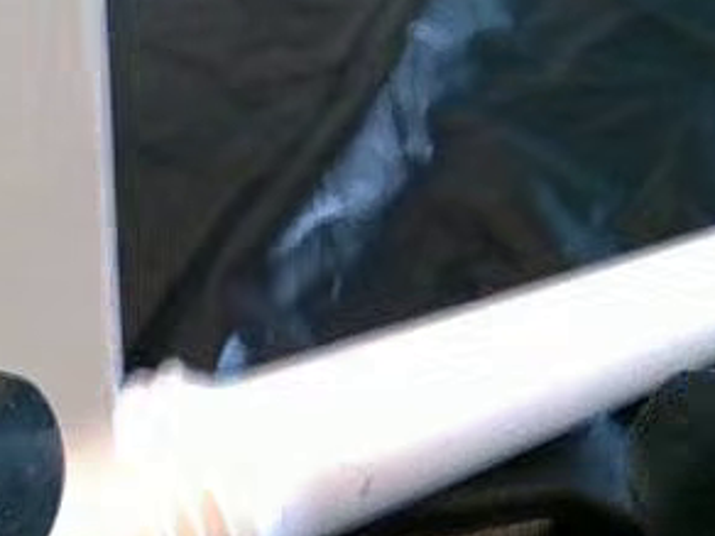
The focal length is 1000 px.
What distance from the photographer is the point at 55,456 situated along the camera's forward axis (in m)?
0.10

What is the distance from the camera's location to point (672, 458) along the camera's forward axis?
0.10 meters

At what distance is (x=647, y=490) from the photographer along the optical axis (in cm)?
10.2

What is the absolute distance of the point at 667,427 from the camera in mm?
99

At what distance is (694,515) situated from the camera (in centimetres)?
9.3

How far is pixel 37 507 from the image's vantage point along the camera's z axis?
91 millimetres
